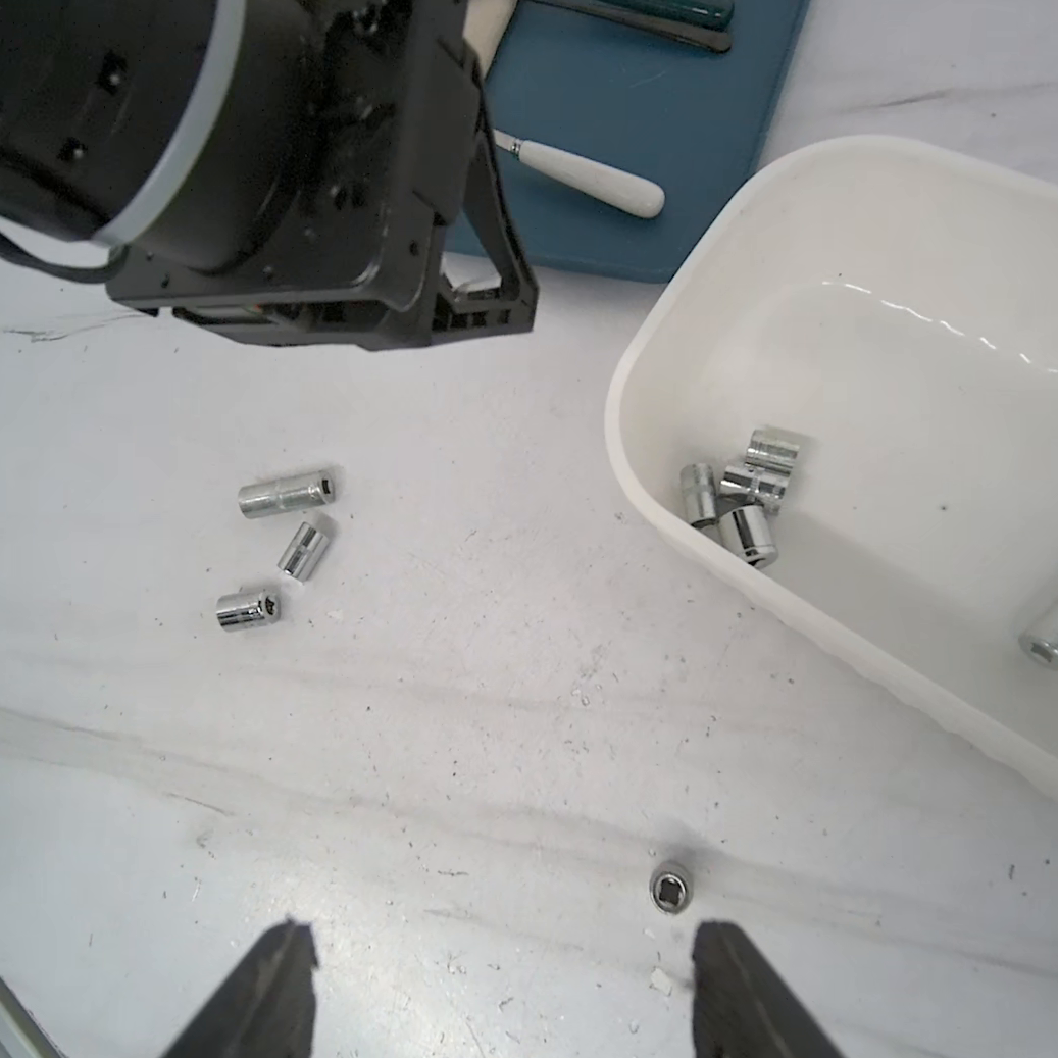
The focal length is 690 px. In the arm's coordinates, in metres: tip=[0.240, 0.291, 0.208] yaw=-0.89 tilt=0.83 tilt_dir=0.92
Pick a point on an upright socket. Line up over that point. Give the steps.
Upright socket: at (669, 889)
Spot straight below the gripper: (629, 874)
Offset right in the picture ≈ 0.016 m
Offset up in the picture ≈ -0.003 m
Picture right, in the arm's axes = (cos(yaw), sin(yaw)) = (cos(-0.89), sin(-0.89)) = (0.629, -0.777)
Picture up, in the arm's axes = (-sin(yaw), cos(yaw)) = (0.777, 0.629)
Move = offset right × picture right + offset up × picture up = 0.016 × (0.629, -0.777) + (-0.003) × (0.777, 0.629) = (0.008, -0.014) m
New position = tip + move = (0.240, 0.291) + (0.008, -0.014) = (0.248, 0.277) m
Distance to move = √(0.008² + (-0.014)²) = 0.016 m
Already lined up (within 0.02 m)? 0.016 < 0.02, so yes
